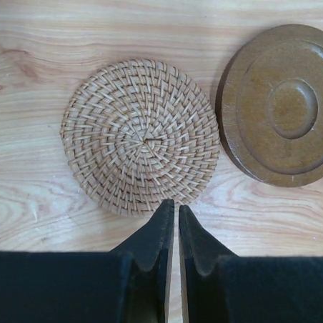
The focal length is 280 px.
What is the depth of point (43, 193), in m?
0.171
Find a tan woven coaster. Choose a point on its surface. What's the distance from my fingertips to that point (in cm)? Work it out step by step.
Where the fingertips would meet: at (175, 208), depth ≈ 14.9 cm
Tan woven coaster: at (141, 136), depth ≈ 17.3 cm
Forward = object depth - fingertip depth = 17.3 - 14.9 = 2.4 cm
Right of the fingertips ≈ -2.1 cm
Down from the fingertips ≈ -4.2 cm
Distance = √(forward² + right² + down²) = √(2.4² + (-2.1)² + (-4.2)²) = 5.3 cm
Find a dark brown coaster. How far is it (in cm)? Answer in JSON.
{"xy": [289, 103], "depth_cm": 19.4}
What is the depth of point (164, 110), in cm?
17.4
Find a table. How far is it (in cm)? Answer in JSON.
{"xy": [9, 93], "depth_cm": 15.9}
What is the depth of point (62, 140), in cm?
16.7
